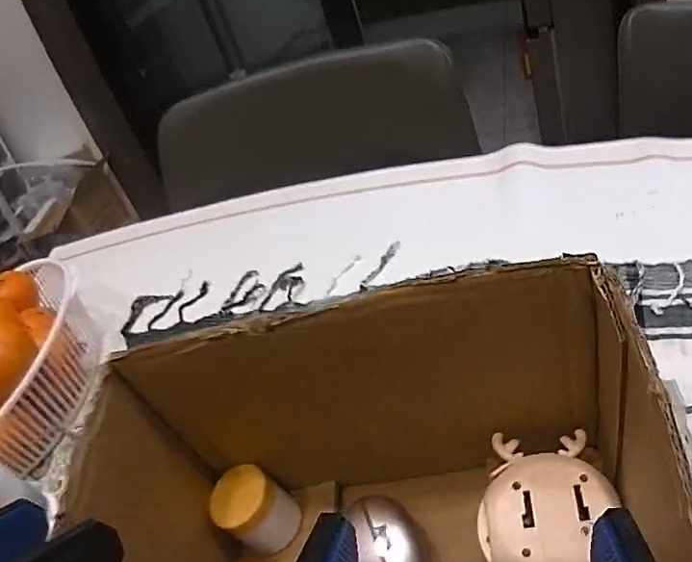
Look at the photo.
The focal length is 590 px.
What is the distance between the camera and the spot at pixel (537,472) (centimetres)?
It's roughly 26.0 cm from the lens.
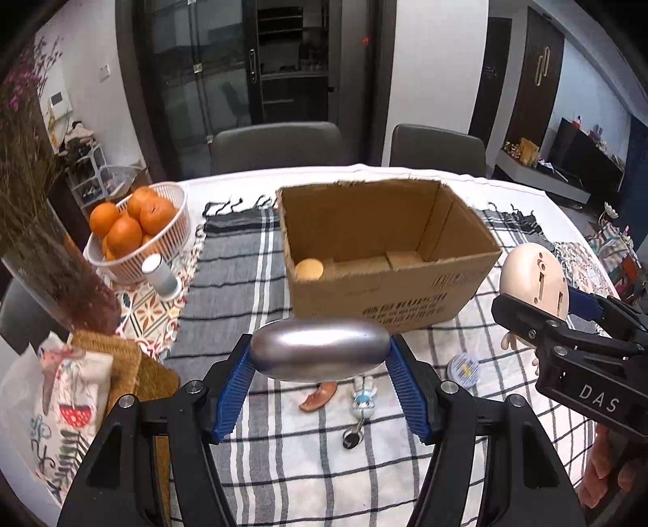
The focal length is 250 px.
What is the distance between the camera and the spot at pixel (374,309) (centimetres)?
It's roughly 24.9 cm from the lens.
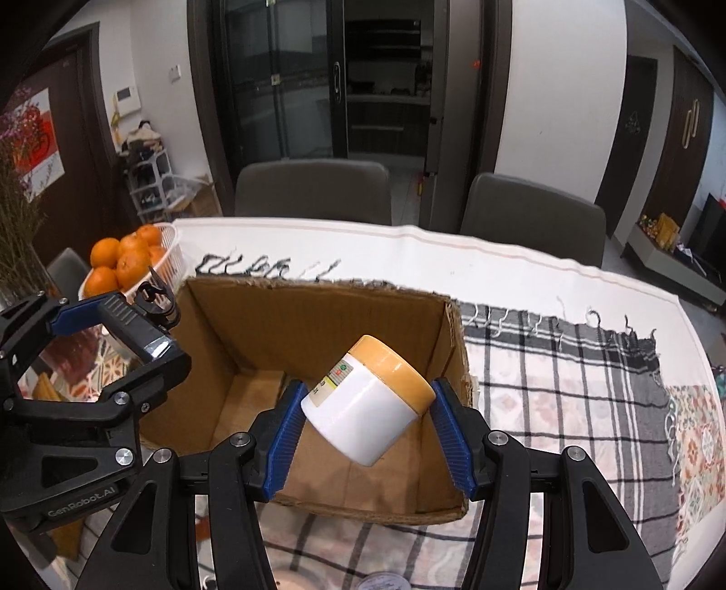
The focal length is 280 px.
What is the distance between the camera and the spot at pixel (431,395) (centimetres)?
It's roughly 9.8 cm from the lens.
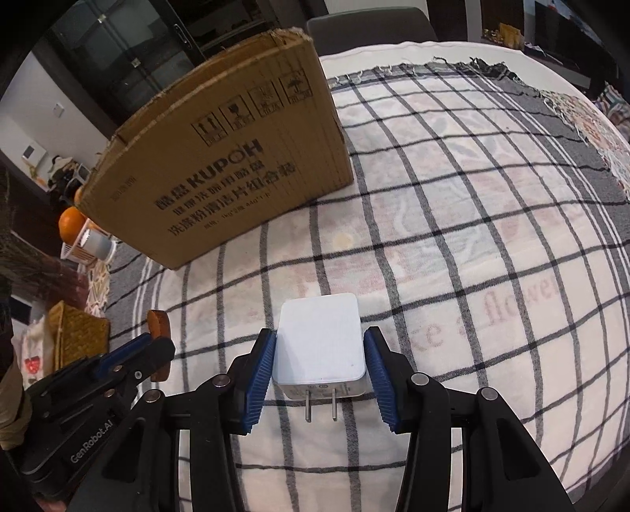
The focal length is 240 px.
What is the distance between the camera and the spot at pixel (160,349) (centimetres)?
It's roughly 12.8 cm from the lens.
